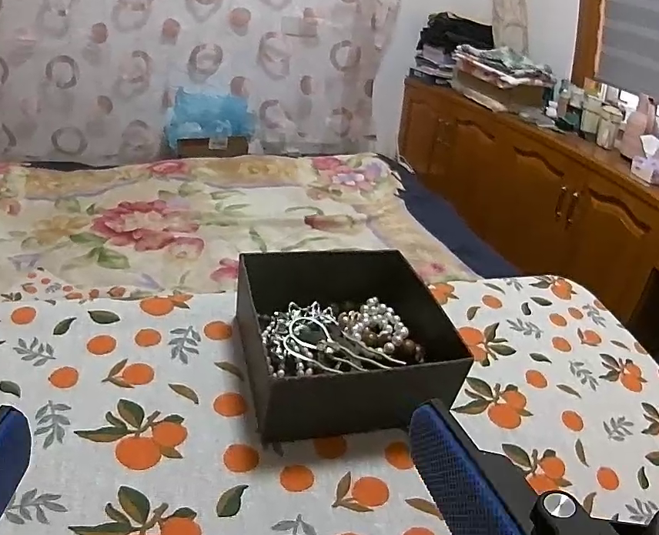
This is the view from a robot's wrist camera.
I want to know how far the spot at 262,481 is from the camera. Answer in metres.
About 0.244 m from the camera.
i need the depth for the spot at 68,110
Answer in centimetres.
Its depth is about 173.4 cm.
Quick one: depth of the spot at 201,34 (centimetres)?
About 182.5 cm from the camera.
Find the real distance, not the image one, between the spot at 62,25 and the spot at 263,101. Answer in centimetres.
Best guess: 96.2 cm.
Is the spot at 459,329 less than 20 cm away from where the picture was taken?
no
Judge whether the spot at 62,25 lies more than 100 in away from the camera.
no
